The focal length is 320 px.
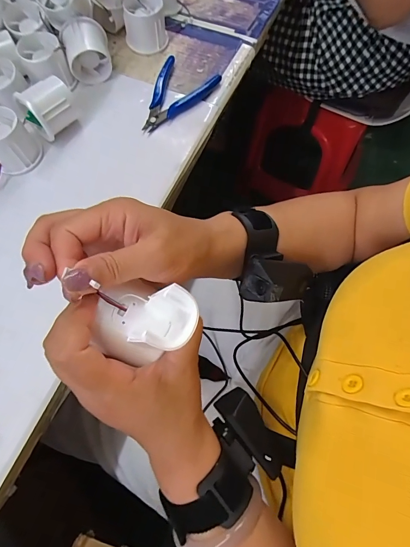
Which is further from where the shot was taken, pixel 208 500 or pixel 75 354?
pixel 208 500

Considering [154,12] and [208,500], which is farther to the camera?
[154,12]

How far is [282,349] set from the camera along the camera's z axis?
365mm

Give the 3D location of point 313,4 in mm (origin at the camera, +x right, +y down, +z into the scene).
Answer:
(213, -529, 606)

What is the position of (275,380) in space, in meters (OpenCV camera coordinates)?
(0.074, 0.112, 0.349)

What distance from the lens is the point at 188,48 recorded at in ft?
1.429

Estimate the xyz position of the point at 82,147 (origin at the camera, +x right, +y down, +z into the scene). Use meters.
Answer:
(-0.152, -0.156, 0.386)

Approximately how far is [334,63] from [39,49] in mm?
551

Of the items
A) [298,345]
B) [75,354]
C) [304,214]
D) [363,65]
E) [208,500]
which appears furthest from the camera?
[363,65]

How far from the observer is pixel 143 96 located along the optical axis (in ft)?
1.331

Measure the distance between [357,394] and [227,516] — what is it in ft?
0.395

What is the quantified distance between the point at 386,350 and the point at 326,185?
0.941 meters

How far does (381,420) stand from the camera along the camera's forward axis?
0.607 ft

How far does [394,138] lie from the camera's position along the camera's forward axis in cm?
140.3

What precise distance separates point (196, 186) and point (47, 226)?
86.9cm

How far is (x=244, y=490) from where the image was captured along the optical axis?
0.241 meters

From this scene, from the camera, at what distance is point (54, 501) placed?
496mm

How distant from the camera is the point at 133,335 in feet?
0.688

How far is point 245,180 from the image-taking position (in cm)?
101.7

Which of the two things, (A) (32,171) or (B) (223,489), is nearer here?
(B) (223,489)

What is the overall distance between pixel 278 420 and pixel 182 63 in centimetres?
45.6

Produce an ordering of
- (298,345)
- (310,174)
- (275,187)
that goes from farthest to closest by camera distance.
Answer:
(310,174), (275,187), (298,345)

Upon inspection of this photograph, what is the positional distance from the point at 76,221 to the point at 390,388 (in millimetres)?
209
